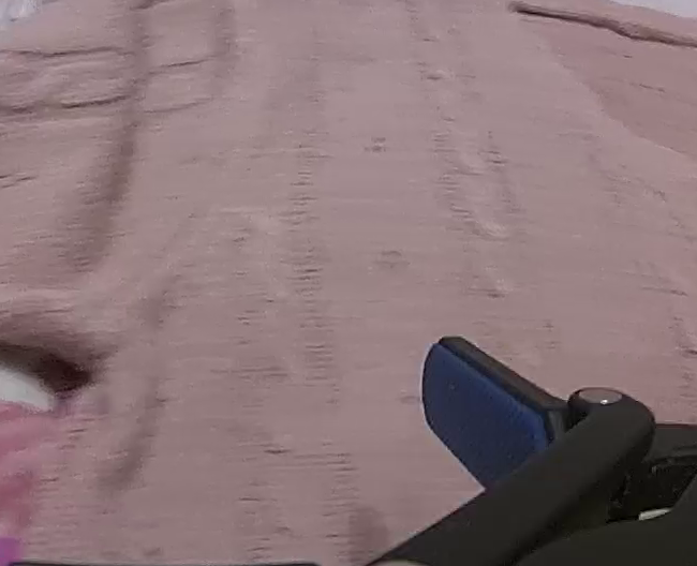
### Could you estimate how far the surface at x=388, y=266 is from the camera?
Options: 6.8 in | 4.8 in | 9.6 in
9.6 in

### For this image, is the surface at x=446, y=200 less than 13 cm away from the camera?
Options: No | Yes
No

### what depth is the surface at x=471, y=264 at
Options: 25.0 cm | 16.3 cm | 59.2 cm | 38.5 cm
25.0 cm

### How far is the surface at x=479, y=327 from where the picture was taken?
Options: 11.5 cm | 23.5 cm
23.5 cm

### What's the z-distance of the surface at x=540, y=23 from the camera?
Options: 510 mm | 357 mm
357 mm

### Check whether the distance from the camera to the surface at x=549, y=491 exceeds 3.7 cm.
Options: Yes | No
Yes

